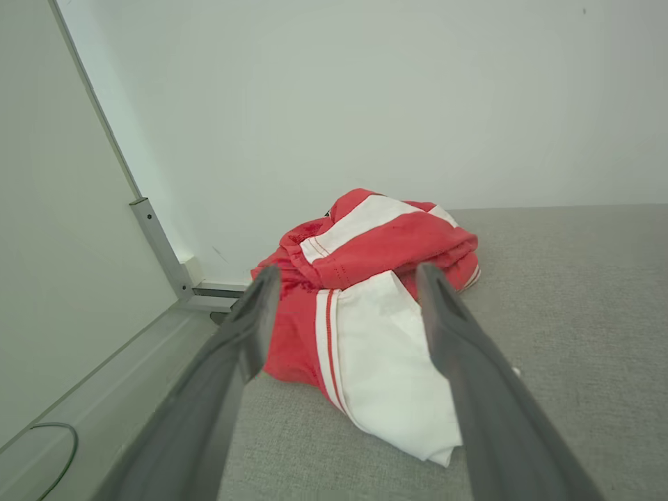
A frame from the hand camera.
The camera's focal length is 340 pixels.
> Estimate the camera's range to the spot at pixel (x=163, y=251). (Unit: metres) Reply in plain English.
Its depth is about 0.935 metres.
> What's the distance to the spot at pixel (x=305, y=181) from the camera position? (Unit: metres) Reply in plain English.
Estimated at 0.793 metres.
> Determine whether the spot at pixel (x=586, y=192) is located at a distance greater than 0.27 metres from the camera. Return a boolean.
true
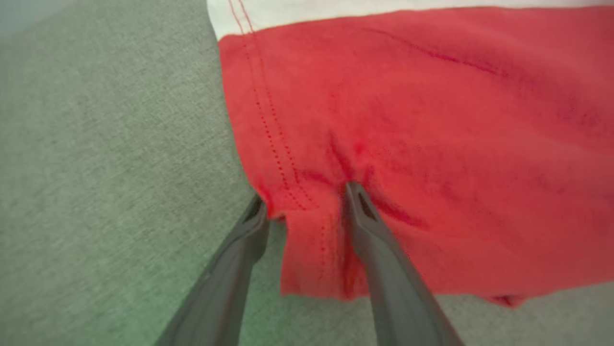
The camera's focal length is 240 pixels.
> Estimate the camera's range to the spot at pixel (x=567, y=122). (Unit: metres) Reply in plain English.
Its depth is about 0.123 metres.
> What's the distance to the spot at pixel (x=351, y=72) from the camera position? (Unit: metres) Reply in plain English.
Estimated at 0.121 metres.
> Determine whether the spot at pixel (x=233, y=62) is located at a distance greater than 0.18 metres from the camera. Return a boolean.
false
